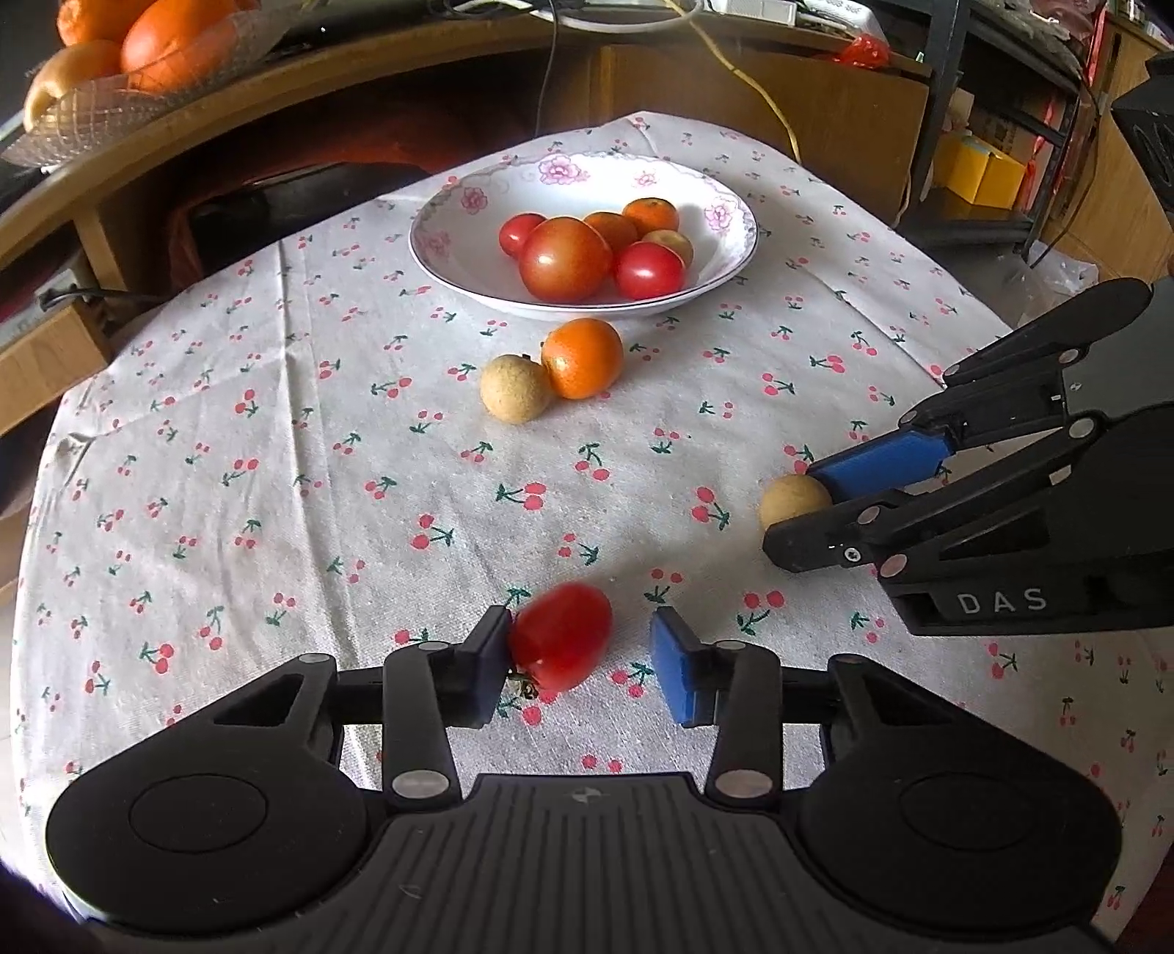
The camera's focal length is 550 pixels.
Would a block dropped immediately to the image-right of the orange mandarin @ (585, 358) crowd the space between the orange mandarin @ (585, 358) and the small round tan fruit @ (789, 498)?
Yes

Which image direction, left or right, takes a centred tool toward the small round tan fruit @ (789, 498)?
Right

